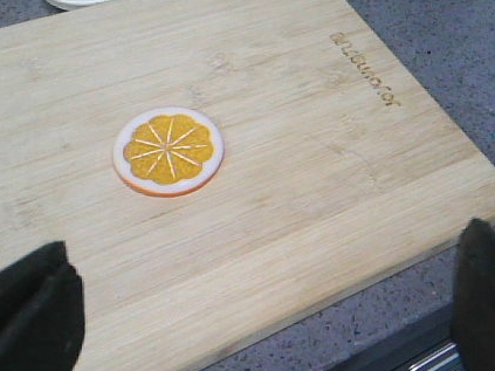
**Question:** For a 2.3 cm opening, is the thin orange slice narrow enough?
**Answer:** no

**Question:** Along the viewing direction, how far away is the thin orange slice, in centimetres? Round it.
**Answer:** roughly 30 cm

